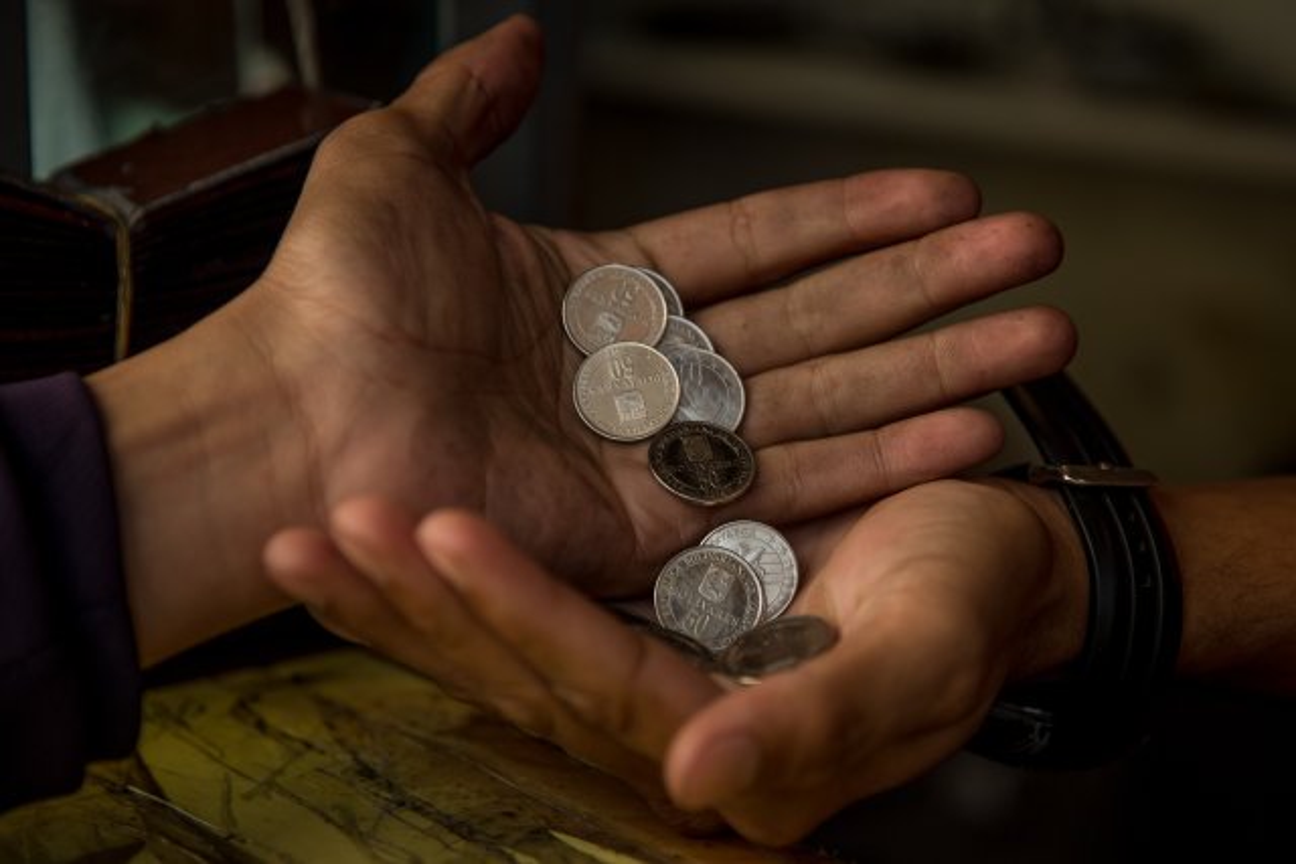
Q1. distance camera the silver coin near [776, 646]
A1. Around 44.3 centimetres.

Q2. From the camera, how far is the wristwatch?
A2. Around 49.7 centimetres.

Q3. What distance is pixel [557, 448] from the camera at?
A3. Around 50.7 centimetres.

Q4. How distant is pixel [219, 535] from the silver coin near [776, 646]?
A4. Around 11.3 centimetres.

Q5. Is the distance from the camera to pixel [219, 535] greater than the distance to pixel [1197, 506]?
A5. Nope.

